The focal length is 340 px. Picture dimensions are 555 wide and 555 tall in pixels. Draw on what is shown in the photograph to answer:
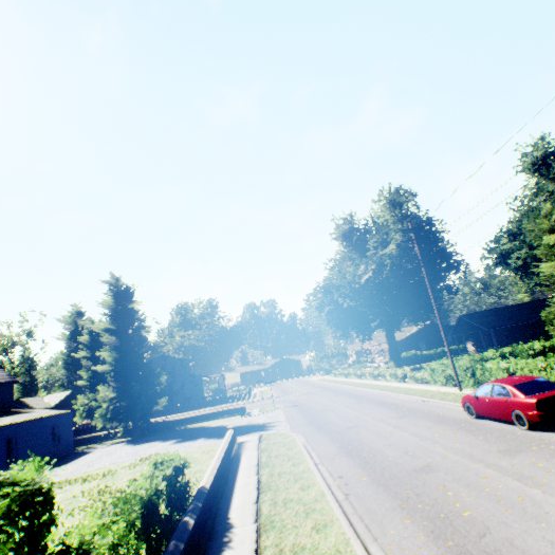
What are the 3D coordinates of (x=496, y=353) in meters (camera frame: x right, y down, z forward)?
(17.58, 6.28, 27.74)

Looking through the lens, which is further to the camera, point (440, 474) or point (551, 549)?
point (440, 474)

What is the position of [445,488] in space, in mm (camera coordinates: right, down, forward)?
(4272, 5434, 8540)

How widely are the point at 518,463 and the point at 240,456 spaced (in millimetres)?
10835

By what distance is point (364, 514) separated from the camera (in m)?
7.95

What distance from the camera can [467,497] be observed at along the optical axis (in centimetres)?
789

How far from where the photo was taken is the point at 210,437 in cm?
2264

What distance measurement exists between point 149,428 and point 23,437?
1133 cm

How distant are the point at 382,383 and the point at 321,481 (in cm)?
2829

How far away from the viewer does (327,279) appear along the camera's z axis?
4950 cm

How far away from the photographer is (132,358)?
31331mm

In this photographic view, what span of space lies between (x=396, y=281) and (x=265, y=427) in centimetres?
2667

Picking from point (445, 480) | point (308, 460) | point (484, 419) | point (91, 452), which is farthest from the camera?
point (91, 452)

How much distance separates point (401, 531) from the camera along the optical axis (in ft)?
22.8

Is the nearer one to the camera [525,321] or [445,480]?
[445,480]

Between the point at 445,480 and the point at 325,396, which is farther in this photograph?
the point at 325,396

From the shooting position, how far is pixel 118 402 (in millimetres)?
29568

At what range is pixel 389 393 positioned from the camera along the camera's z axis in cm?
2777

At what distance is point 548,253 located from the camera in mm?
28338

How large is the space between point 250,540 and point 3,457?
22.1 metres

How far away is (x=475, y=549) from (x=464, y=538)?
0.38 meters

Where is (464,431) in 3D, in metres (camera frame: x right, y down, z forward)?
(7.30, 6.11, 13.26)

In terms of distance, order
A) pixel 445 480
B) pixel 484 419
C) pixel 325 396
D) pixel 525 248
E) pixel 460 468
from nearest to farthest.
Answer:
pixel 445 480 → pixel 460 468 → pixel 484 419 → pixel 325 396 → pixel 525 248
